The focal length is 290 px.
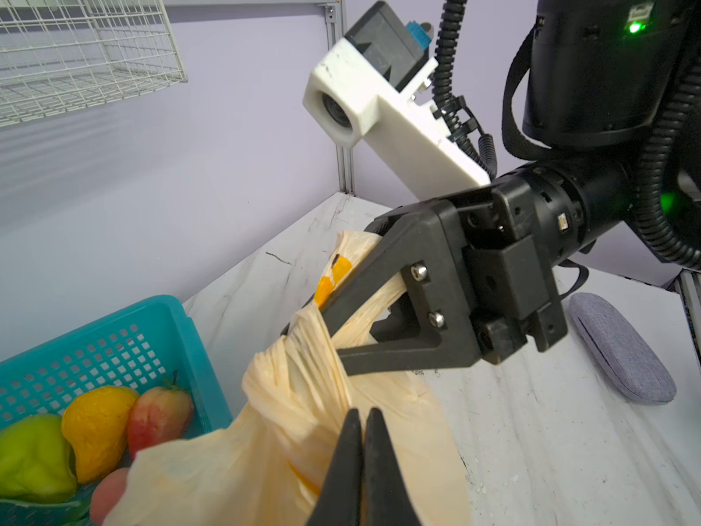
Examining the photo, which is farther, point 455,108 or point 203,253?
point 203,253

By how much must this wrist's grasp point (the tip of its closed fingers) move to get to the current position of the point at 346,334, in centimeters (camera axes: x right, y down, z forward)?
(-0.6, -1.9, 4.1)

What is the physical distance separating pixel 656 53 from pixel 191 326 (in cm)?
40.7

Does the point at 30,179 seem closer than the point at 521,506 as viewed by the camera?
No

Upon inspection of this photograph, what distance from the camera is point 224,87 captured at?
0.49 meters

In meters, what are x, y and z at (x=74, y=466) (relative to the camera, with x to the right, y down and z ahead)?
(-0.287, 0.198, 0.325)

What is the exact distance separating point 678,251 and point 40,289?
59.3cm

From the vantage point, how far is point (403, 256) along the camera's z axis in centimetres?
12.6

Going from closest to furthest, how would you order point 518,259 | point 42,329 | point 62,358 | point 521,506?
point 518,259 → point 521,506 → point 62,358 → point 42,329

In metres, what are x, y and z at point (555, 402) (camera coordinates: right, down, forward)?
(0.254, 0.161, 0.353)

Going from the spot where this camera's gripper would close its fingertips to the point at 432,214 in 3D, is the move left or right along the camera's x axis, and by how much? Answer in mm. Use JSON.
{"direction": "right", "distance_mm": 31}

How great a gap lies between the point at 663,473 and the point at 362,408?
1.279 feet

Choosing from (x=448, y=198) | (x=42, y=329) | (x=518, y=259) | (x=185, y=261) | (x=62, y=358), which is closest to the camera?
(x=518, y=259)

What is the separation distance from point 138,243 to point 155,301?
0.13 metres

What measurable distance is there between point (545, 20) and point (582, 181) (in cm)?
7.2

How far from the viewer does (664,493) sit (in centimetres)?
28.1

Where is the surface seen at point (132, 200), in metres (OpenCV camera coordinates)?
(-0.307, -0.083, 0.433)

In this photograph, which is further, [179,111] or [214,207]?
[214,207]

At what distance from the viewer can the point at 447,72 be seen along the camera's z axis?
13.7 centimetres

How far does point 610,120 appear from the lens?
0.13 meters

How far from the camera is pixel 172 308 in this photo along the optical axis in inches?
14.29

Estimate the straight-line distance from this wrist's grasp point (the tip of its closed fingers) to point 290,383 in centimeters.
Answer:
3.2

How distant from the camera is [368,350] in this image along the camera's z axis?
13.4cm

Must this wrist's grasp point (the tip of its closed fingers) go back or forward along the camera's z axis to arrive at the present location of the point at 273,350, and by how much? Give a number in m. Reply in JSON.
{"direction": "forward", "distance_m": 0.023}

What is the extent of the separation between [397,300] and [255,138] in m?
0.52

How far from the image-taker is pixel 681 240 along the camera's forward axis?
0.436 ft

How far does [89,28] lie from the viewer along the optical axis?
0.34 metres
